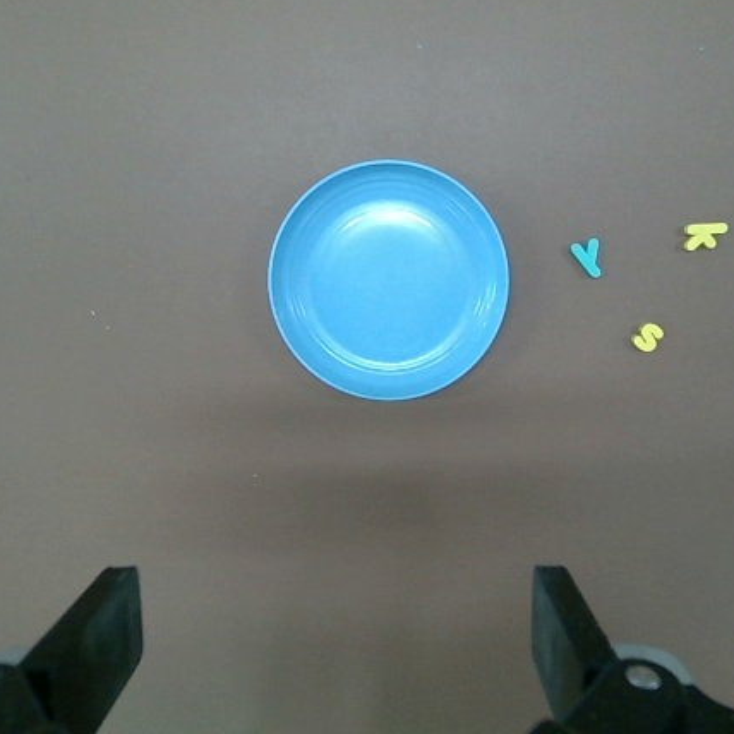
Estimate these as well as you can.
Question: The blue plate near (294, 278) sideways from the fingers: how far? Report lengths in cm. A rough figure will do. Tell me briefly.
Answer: Should be 6 centimetres to the left.

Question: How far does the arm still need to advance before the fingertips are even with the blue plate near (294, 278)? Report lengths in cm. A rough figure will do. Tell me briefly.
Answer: Roughly 40 centimetres ahead of the tips.

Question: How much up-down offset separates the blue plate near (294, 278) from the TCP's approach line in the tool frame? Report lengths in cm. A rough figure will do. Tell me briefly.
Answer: Roughly 7 centimetres up.

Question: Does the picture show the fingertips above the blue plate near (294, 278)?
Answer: No.

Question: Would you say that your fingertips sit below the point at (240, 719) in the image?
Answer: No.

